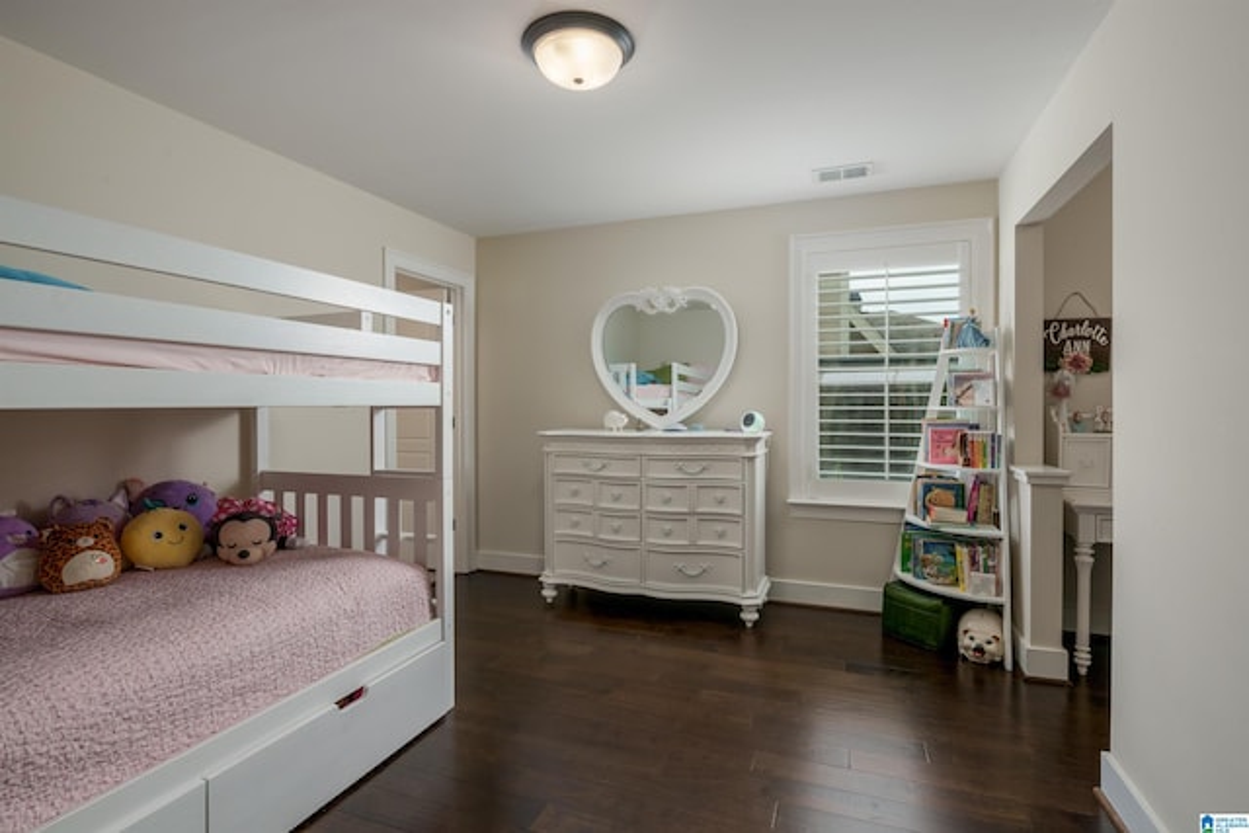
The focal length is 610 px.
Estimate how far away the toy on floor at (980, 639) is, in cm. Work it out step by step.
Endpoints: (980, 608), (980, 664)
Real size ~ 25.1 cm
Apparent size = 664 - 608 = 56 px
Depth = focal length * real size / apparent size = 610 * 25.1 / 56 = 273.4 cm
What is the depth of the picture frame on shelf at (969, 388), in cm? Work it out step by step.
Endpoints: (947, 388), (995, 388)
Real size ~ 23.2 cm
Apparent size = 995 - 947 = 48 px
Depth = focal length * real size / apparent size = 610 * 23.2 / 48 = 294.8 cm
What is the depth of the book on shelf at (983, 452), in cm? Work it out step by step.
Endpoints: (959, 449), (1001, 449)
Real size ~ 19.3 cm
Apparent size = 1001 - 959 = 42 px
Depth = focal length * real size / apparent size = 610 * 19.3 / 42 = 280.3 cm
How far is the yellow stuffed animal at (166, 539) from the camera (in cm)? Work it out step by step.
Endpoints: (119, 540), (203, 540)
Real size ~ 28.7 cm
Apparent size = 203 - 119 = 84 px
Depth = focal length * real size / apparent size = 610 * 28.7 / 84 = 208.4 cm
